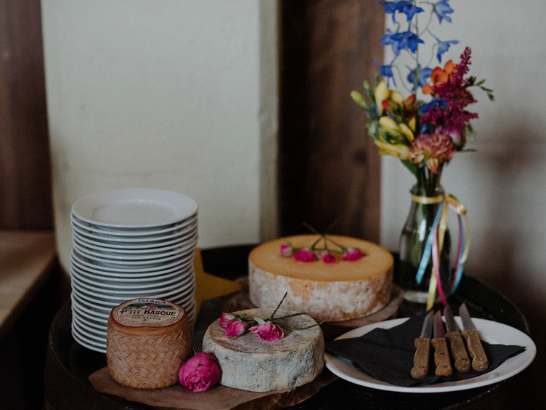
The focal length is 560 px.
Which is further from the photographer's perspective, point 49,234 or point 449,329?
point 49,234

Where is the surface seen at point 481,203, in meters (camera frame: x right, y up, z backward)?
(0.65, 0.00, -1.72)

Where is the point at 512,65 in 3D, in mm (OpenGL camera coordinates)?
(697, 406, -1616)

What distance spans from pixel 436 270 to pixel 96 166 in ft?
3.38

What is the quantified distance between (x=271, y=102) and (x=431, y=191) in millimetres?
623

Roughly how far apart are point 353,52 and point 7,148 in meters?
1.17

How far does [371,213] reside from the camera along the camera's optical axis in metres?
1.90

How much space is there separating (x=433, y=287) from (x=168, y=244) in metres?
0.58

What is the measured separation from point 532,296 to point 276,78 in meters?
1.04

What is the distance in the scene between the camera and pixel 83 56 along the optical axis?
1610 millimetres

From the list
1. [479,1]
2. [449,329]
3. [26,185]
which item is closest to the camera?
[449,329]

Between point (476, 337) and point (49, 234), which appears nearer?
point (476, 337)

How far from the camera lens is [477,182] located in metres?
1.71

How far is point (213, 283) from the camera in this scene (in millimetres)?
1286

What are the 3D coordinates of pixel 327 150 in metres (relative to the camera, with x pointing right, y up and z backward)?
(0.19, 0.19, -1.92)

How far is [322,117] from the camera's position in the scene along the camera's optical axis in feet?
6.25

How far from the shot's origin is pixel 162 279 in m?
1.04

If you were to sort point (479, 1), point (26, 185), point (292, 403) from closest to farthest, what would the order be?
point (292, 403), point (479, 1), point (26, 185)

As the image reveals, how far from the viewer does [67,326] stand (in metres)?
1.14

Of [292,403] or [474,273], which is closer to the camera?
[292,403]

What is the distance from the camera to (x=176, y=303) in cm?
102

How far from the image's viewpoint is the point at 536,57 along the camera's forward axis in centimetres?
161

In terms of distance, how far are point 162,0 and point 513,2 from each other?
3.26 feet
